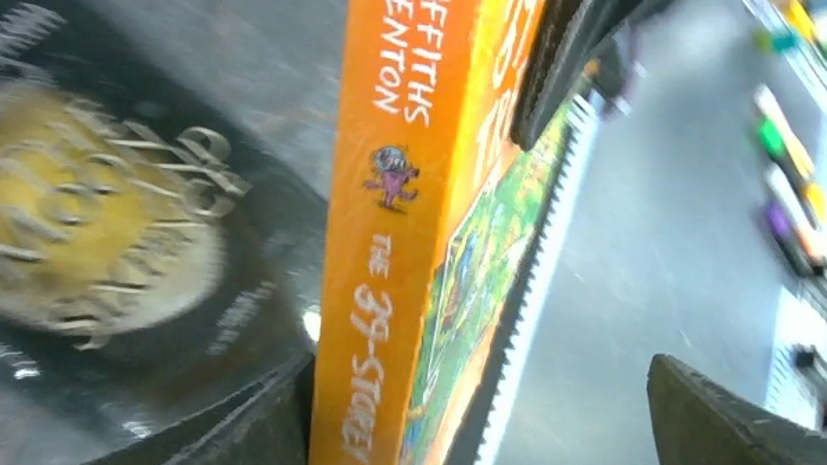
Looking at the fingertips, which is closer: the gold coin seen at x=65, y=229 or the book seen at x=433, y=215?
book
